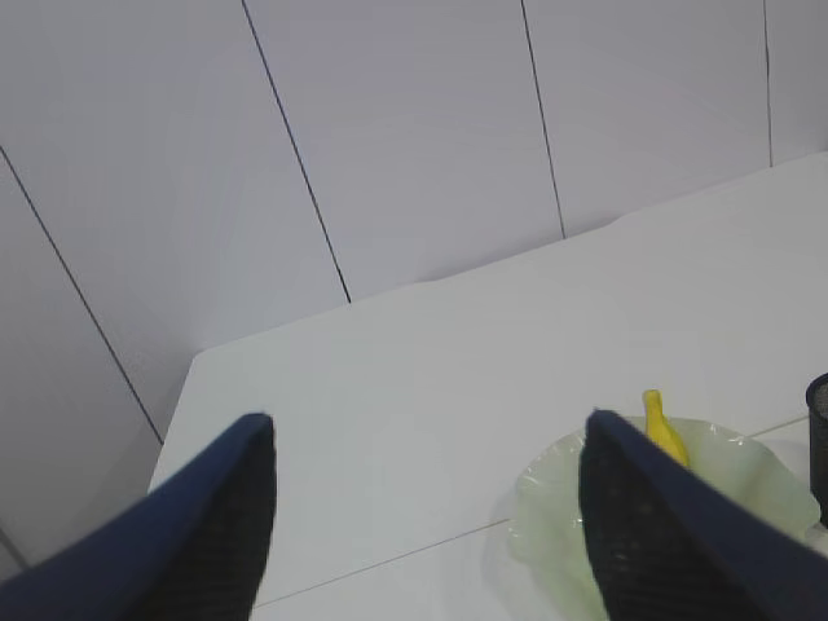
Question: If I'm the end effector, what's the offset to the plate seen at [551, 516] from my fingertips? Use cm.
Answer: 10.7 to the right, 28.6 down, 31.8 forward

